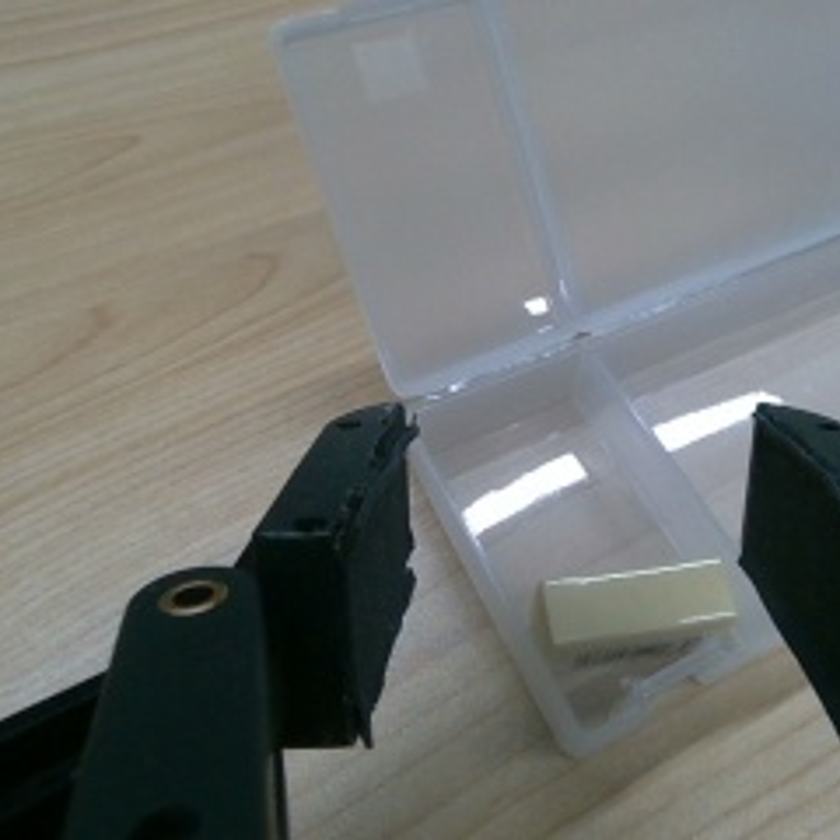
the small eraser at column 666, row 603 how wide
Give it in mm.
about 14 mm

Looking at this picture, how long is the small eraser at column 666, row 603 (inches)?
about 1.4 in

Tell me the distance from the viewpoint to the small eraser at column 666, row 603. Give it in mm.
about 145 mm

